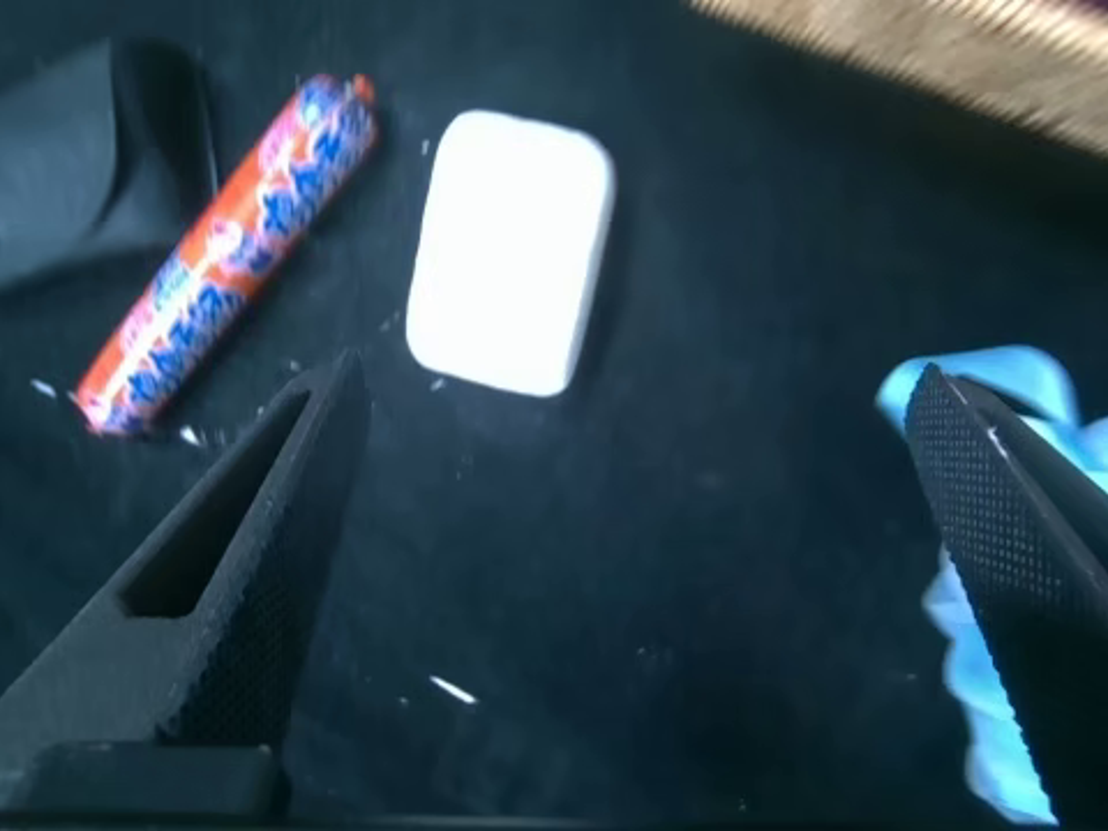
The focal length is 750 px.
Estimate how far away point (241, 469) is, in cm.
9.9
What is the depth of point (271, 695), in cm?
8.6
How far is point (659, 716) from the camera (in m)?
0.284
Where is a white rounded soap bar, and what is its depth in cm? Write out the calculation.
Position in the image: (518, 211)
Edges: (483, 383), (535, 123)
Apparent size = sqrt((535 - 483)^2 + (383 - 123)^2) = 265 px
True size: about 8.6 cm
Depth = focal length * true size / apparent size = 750 * 8.6 / 265 = 24.3 cm
